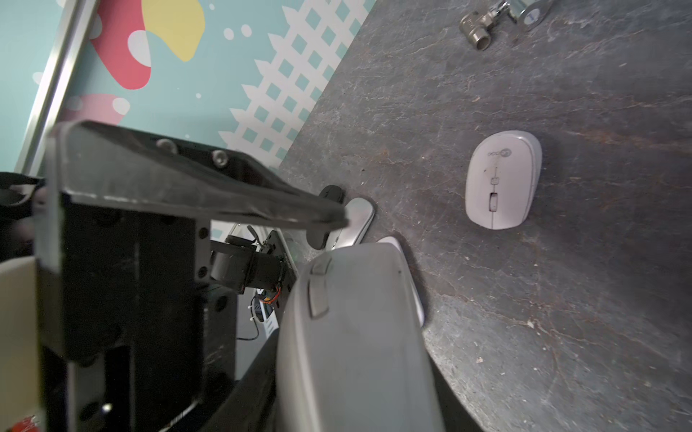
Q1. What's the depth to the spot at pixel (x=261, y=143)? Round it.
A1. Roughly 26 in.

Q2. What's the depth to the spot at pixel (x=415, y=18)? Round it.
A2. Roughly 17 in.

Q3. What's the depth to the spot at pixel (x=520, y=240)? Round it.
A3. Roughly 9 in.

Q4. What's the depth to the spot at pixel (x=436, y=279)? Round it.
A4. Roughly 11 in.

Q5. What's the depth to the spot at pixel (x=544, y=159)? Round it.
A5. Roughly 9 in.

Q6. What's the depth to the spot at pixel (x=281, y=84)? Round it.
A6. Roughly 24 in.

